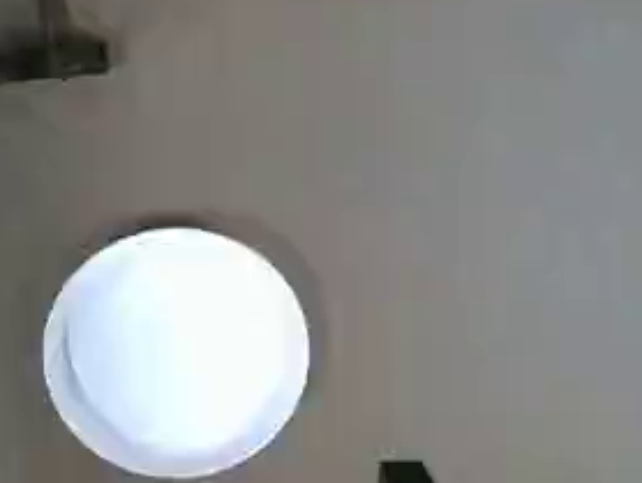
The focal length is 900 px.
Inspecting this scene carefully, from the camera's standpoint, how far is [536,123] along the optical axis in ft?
2.097

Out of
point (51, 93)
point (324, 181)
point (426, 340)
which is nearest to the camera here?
point (51, 93)

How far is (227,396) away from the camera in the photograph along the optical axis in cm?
65.5

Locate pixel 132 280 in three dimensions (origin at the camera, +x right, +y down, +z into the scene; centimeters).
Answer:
(-13.1, 2.7, 61.9)

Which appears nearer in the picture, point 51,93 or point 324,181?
point 51,93

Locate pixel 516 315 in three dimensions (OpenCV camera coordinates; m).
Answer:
(0.136, 0.051, 0.676)

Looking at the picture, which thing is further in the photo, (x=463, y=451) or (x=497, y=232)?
(x=463, y=451)

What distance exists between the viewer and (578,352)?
0.693 m

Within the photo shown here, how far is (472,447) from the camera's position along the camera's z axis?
70.0 cm

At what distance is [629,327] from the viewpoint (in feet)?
2.277

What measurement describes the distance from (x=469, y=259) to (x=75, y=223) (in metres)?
0.278

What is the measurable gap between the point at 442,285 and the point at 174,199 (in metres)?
0.200

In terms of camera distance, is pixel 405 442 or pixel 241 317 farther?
pixel 405 442

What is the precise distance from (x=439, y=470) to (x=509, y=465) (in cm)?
5.2

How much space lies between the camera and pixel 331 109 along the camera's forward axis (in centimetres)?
61.1

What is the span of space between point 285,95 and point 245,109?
2.8 centimetres

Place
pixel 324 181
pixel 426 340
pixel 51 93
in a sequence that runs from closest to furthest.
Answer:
pixel 51 93
pixel 324 181
pixel 426 340

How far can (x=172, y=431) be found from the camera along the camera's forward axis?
0.656 metres

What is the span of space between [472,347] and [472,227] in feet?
0.294

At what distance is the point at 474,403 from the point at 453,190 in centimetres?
16.1

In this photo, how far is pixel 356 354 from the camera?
2.179 ft

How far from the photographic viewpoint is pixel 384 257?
64.7 cm

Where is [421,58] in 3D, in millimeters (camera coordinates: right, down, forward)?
(67, -124, 612)
